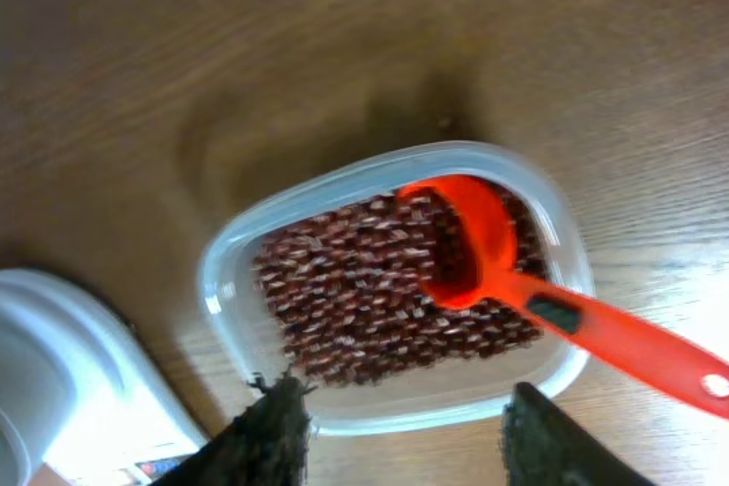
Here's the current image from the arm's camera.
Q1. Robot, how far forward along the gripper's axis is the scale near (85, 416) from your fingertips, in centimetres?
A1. Close to 15.3 centimetres.

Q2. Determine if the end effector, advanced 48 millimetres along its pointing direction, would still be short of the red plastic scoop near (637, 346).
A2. no

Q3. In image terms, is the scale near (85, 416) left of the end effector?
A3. yes

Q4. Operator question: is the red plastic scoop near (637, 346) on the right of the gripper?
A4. yes

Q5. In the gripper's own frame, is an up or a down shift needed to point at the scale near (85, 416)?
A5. You'd move down.

